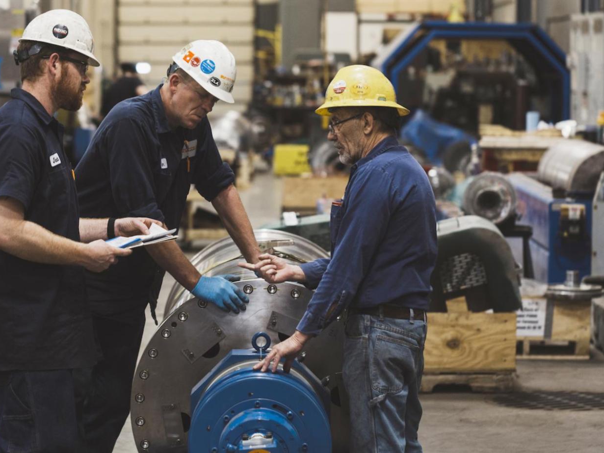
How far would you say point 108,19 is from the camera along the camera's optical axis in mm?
20140

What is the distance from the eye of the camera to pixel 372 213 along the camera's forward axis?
3014mm

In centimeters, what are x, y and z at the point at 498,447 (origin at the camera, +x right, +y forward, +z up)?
(90, 457, -101)

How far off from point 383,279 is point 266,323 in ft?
1.53

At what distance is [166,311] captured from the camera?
4.03 meters

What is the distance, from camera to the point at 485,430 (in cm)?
482

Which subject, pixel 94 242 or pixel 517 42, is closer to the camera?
pixel 94 242

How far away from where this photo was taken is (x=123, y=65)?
32.7 feet

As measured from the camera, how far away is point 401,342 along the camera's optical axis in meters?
3.10

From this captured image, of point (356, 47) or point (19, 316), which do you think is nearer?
point (19, 316)

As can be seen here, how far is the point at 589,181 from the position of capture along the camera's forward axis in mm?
7024

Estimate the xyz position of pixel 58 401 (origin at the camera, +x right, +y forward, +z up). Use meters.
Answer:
(-0.72, 2.96, -0.52)

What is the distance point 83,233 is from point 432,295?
261 centimetres

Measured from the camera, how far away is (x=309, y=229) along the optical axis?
542 cm

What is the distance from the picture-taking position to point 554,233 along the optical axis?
6993 millimetres

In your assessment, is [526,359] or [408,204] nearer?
[408,204]

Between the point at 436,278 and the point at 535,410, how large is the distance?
881 millimetres

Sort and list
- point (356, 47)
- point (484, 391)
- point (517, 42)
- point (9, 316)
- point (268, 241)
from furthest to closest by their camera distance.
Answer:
1. point (356, 47)
2. point (517, 42)
3. point (484, 391)
4. point (268, 241)
5. point (9, 316)

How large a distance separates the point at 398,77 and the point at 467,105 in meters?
2.31

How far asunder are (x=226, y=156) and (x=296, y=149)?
466 cm

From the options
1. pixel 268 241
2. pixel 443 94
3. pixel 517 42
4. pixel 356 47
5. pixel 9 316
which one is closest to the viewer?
pixel 9 316

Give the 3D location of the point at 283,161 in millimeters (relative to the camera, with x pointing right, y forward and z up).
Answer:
(-297, 15883, 1039)

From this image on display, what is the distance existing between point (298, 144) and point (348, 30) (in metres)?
3.02
